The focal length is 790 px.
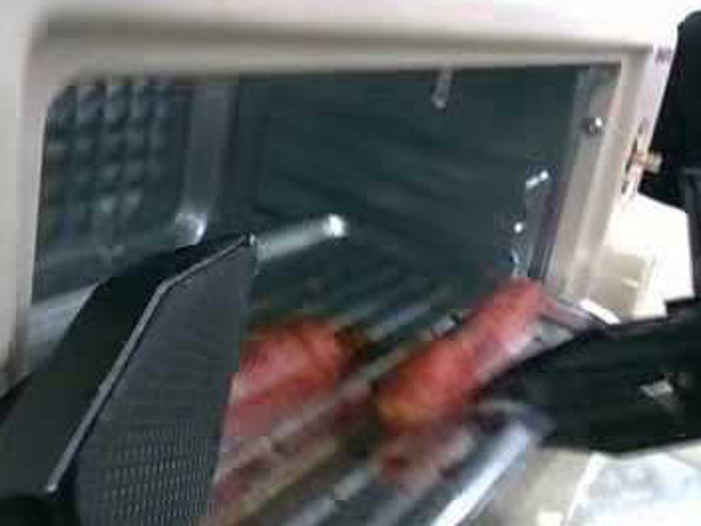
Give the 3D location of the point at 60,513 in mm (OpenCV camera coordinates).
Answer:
(-21, 18, 62)

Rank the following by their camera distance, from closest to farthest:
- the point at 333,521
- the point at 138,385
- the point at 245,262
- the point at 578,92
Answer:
the point at 138,385, the point at 245,262, the point at 333,521, the point at 578,92

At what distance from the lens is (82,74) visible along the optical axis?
10.0 cm

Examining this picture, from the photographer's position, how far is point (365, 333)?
0.31m

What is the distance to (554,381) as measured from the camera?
0.862 feet

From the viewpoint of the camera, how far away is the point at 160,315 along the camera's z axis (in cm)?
7.9

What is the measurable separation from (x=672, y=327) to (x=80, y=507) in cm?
22.0

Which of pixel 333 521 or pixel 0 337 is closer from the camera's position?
pixel 0 337

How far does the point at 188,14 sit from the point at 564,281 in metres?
0.28

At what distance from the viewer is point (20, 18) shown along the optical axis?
0.09 meters

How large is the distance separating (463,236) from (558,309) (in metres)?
0.09

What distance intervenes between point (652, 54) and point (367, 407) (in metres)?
0.19

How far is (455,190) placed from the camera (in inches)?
15.50

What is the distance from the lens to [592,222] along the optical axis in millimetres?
345

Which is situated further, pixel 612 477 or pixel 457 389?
pixel 612 477

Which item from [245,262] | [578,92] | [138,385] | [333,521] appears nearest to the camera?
[138,385]

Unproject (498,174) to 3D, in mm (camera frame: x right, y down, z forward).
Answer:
(73, -43, 376)

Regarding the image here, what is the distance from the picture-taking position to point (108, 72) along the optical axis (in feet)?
0.34

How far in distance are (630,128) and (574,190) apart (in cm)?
3.7

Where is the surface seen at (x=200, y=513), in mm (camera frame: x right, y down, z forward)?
(-16, 27, 88)

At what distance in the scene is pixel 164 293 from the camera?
0.08 m

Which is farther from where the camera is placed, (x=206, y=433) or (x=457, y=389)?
(x=457, y=389)

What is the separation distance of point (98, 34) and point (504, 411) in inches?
7.84
